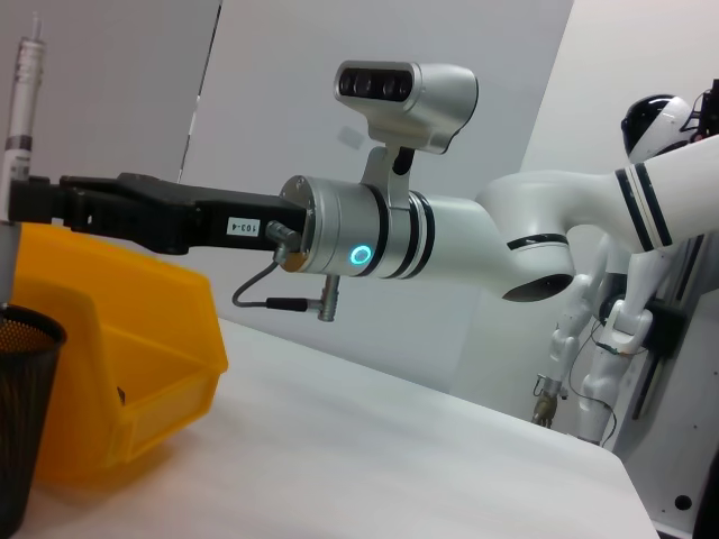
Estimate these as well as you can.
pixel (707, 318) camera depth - 187 centimetres
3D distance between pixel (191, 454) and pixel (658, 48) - 220 centimetres
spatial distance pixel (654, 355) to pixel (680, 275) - 23 centimetres
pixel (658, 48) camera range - 221 centimetres
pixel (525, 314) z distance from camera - 239 centimetres
